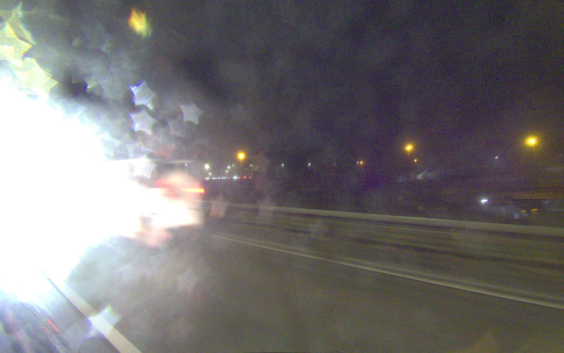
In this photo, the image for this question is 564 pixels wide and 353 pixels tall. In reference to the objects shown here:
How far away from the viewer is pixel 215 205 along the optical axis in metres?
6.41

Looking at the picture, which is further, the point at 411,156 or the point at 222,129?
the point at 411,156

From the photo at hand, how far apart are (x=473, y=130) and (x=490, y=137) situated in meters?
0.89

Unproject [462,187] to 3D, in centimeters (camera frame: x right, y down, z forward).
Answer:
(739, 48, 1172)

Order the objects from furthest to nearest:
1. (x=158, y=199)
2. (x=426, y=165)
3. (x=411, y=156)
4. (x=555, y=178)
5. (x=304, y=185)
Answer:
(x=304, y=185), (x=411, y=156), (x=426, y=165), (x=555, y=178), (x=158, y=199)

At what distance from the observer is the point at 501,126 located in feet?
34.6

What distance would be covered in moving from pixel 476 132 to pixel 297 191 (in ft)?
24.3

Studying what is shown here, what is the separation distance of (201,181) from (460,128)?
10.8 m

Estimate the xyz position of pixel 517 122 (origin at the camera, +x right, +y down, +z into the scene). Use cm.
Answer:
(859, -185, 1050)

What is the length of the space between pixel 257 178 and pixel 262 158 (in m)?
1.15

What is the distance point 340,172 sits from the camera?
39.6ft

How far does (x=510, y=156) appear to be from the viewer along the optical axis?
11835mm

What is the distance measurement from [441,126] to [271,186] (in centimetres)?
847

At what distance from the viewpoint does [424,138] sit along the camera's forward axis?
497 inches

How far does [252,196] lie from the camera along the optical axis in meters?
14.9

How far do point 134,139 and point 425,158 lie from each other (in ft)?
34.1

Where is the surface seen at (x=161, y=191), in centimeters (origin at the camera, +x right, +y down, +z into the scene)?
(-221, 30, 556)

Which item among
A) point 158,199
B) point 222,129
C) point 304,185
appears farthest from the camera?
point 304,185

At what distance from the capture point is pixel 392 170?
37.8 feet

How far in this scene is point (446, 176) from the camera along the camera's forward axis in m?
12.5

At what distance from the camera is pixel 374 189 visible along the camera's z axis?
11064 mm

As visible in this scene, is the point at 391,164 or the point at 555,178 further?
the point at 391,164
